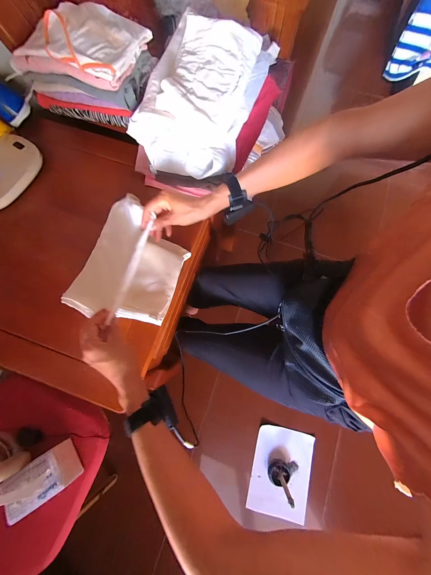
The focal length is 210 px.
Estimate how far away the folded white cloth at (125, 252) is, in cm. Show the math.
Edge pixels: (137, 198), (74, 309)
Physical size ≈ 27.9 cm
Size in the image = √((137 − 74)² + (309 − 198)²) = 128 px
Distance = focal length × physical size ÷ size in the image = 210 × 27.9 ÷ 128 = 45.8 cm
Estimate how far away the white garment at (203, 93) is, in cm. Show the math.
Edge pixels: (225, 18), (172, 173)
Physical size ≈ 34.1 cm
Size in the image = √((225 − 172)² + (173 − 18)²) = 164 px
Distance = focal length × physical size ÷ size in the image = 210 × 34.1 ÷ 164 = 43.7 cm
